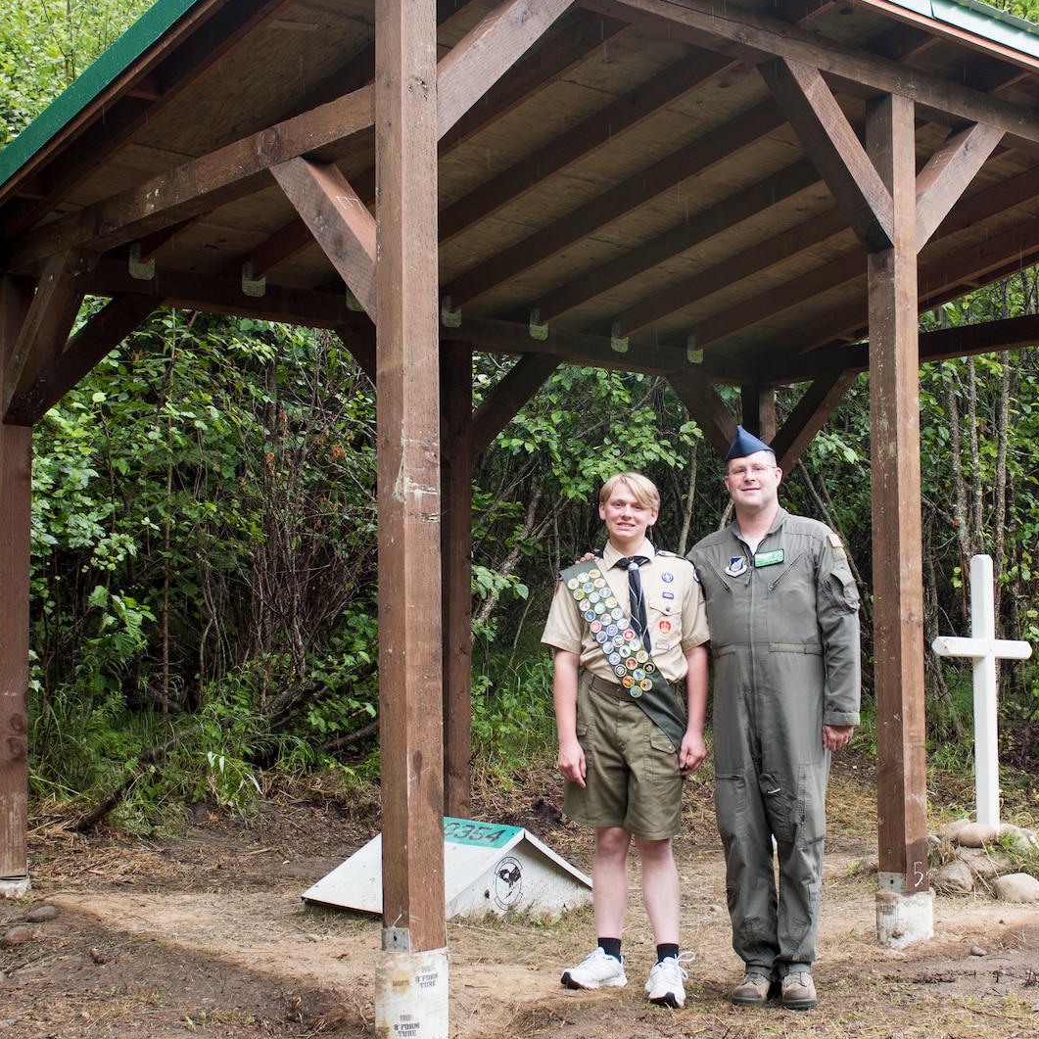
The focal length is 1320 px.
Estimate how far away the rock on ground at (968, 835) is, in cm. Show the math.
Opposite edges: (945, 829), (998, 837)
Physical span: about 25.3 cm
Span in pixels = sqrt((998 - 945)^2 + (837 - 829)^2) = 54 px
Depth = focal length * physical span / span in pixels = 1320 * 25.3 / 54 = 618.4 cm
